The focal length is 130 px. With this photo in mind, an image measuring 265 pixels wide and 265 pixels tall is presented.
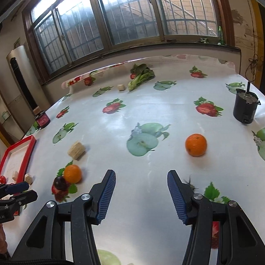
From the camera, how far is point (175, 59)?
45.6 cm

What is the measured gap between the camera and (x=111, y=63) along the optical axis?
1.263 meters

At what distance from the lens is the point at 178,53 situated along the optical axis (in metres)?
0.980

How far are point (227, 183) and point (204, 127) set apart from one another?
12.4cm

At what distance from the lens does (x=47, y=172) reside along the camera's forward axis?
9.65 inches

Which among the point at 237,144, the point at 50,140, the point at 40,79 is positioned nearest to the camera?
the point at 237,144

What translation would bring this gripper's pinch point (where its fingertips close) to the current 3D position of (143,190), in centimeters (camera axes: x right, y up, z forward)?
(0.6, -3.9, 4.2)

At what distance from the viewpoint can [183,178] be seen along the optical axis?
164mm

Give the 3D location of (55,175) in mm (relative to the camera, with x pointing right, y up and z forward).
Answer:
(-177, -92, 232)

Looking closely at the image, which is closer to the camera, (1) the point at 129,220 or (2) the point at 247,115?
(1) the point at 129,220

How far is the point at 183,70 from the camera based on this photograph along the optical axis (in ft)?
1.532

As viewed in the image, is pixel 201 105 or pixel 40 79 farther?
pixel 40 79

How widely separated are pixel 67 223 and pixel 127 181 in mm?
131

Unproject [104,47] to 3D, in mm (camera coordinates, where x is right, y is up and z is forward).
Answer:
(-352, 1029, 1235)

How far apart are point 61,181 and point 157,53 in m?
1.280

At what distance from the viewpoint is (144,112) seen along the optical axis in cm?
31.2

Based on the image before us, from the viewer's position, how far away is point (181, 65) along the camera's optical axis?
46.4 cm

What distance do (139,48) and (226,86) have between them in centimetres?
103.7

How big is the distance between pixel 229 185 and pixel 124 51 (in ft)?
4.551

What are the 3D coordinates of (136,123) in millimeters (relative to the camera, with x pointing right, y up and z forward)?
(9, 21, 287)

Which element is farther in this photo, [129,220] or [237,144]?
[237,144]

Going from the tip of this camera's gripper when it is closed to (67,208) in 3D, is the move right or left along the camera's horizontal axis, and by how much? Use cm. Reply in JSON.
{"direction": "left", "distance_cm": 5.5}

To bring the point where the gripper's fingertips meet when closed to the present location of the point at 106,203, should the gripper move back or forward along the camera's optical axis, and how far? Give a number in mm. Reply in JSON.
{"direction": "back", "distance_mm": 45}

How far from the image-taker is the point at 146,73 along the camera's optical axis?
0.474 metres

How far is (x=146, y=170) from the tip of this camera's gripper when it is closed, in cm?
6.9

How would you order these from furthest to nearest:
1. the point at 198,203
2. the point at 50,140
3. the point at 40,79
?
the point at 40,79, the point at 50,140, the point at 198,203

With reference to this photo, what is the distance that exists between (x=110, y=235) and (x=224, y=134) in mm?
265
